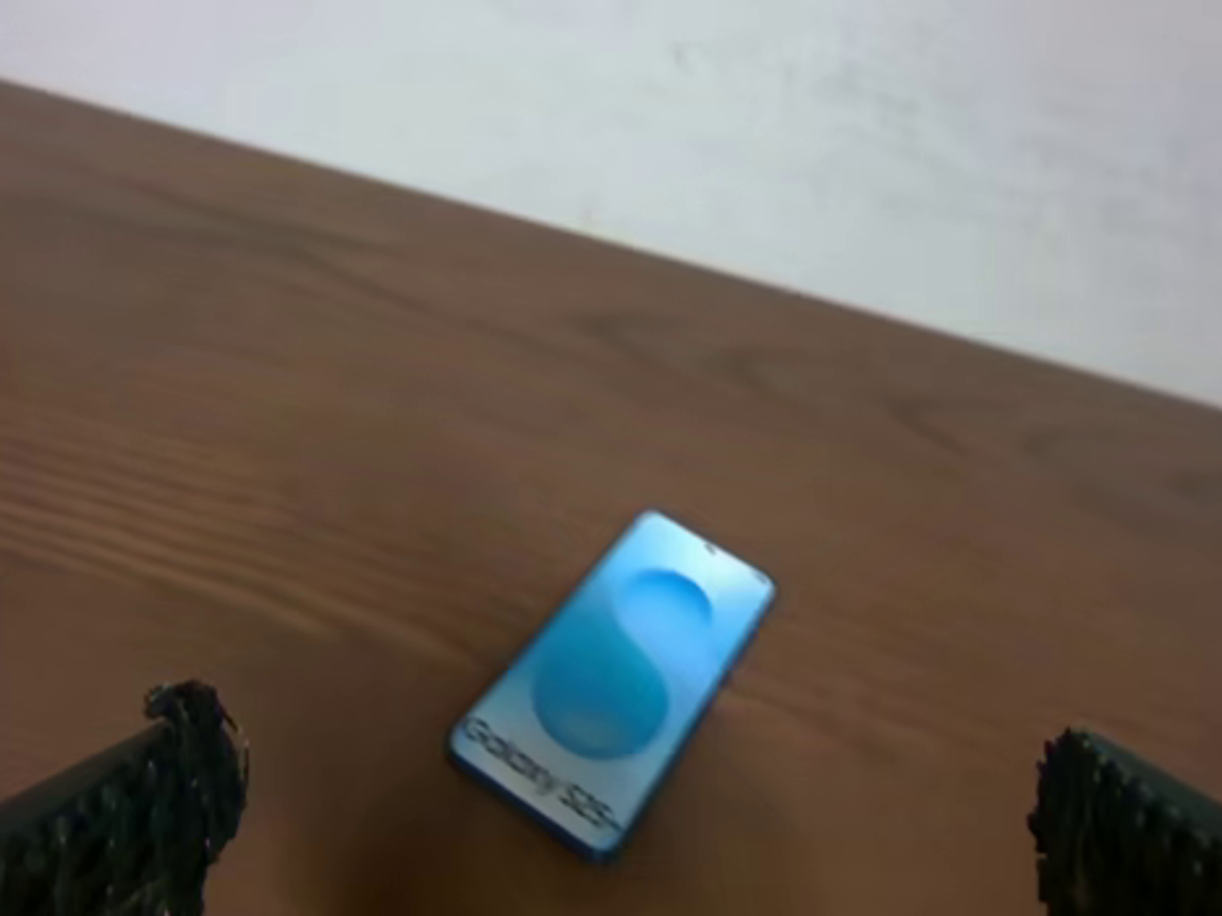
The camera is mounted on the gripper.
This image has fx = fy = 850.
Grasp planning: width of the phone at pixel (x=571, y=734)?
Approximately 7.2cm.
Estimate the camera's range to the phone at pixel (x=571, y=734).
Approximately 32.4cm.
